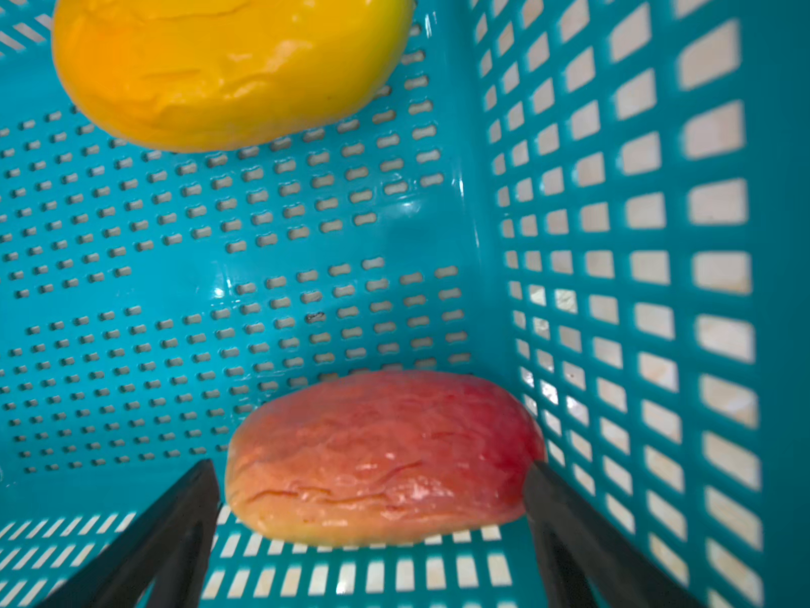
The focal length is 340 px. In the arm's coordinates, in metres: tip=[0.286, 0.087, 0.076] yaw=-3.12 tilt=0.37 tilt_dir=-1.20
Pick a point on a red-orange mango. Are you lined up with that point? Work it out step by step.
Red-orange mango: pixel (381, 452)
Spot straight below the gripper: (383, 463)
Gap right in the image: about -0.001 m
Gap up in the image: about 0.002 m
Image right, in the arm's axes = (cos(yaw), sin(yaw)) = (cos(-3.12), sin(-3.12)) = (-1.000, -0.022)
Image up, in the arm's axes = (-sin(yaw), cos(yaw)) = (0.022, -1.000)
Move = gap right * image right + gap up * image up = -0.001 * (-1.000, -0.022) + 0.002 * (0.022, -1.000) = (0.001, -0.002) m
Target = tip + move = (0.286, 0.087) + (0.001, -0.002) = (0.287, 0.085) m
Length of the move = sqrt(0.001^2 + (-0.002)^2) = 0.002 m
Lined up (within 0.02 m)? 0.002 < 0.02, so yes
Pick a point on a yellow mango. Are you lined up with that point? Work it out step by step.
Yellow mango: pixel (228, 69)
Spot straight below the gripper: (383, 463)
Gap right in the image: about -0.044 m
Gap up in the image: about 0.108 m
Image right, in the arm's axes = (cos(yaw), sin(yaw)) = (cos(-3.12), sin(-3.12)) = (-1.000, -0.022)
Image up, in the arm's axes = (-sin(yaw), cos(yaw)) = (0.022, -1.000)
Move = gap right * image right + gap up * image up = -0.044 * (-1.000, -0.022) + 0.108 * (0.022, -1.000) = (0.046, -0.107) m
Target = tip + move = (0.286, 0.087) + (0.046, -0.107) = (0.332, -0.020) m
Length of the move = sqrt(0.046^2 + (-0.107)^2) = 0.116 m
Lined up (within 0.02 m)? 0.116 >= 0.02, so no
